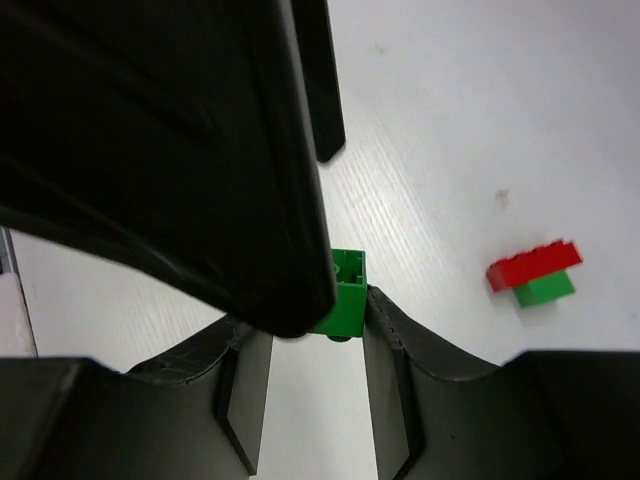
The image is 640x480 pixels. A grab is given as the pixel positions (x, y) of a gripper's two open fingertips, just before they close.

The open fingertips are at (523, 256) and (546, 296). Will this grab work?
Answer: No

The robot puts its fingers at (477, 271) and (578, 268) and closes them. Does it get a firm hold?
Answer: Yes

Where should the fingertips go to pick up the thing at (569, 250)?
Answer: [[515, 242], [548, 315]]

